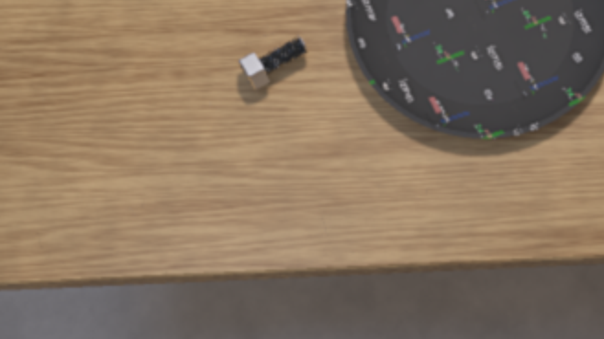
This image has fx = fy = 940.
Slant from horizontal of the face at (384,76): 25°
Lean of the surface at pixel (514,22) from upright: 90°
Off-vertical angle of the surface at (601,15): 63°
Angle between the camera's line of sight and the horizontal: 73°
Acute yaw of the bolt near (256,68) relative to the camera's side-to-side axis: 29°
